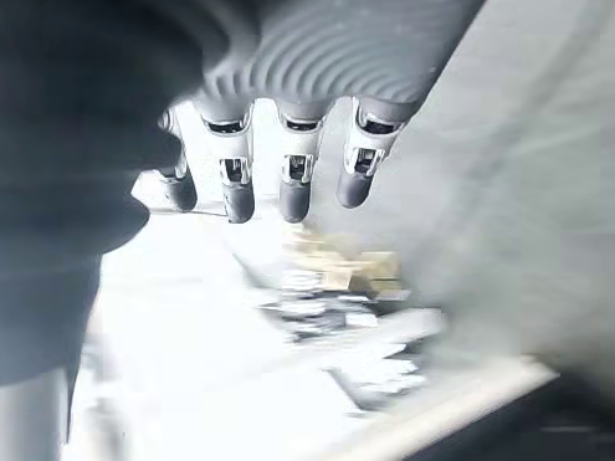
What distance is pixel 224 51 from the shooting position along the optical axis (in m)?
0.068

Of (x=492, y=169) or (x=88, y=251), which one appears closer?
(x=88, y=251)

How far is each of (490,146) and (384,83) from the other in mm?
799

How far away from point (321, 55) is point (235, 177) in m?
0.088

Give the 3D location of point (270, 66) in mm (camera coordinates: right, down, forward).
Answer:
(-7, -31, 80)

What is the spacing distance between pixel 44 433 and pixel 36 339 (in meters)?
0.019

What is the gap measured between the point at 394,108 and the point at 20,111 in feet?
0.276

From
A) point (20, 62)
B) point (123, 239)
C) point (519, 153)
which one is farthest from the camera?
point (519, 153)

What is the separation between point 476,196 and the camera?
0.841 m

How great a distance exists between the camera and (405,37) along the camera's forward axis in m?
0.077

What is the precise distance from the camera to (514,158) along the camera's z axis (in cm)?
77.5

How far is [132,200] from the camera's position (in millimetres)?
65

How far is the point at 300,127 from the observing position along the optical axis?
0.144 meters

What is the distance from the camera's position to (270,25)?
6.7 centimetres

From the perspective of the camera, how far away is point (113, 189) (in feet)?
0.199

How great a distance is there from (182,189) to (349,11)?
0.139m

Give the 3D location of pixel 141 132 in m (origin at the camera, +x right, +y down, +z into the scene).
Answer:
(-0.026, -0.015, 0.061)

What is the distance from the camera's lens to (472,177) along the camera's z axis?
84.3cm

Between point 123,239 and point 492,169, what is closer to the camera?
point 123,239

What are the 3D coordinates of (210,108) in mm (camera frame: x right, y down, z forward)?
(-25, -31, 101)

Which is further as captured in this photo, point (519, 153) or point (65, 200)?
point (519, 153)

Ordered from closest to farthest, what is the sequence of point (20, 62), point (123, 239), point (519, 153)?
point (20, 62) < point (123, 239) < point (519, 153)
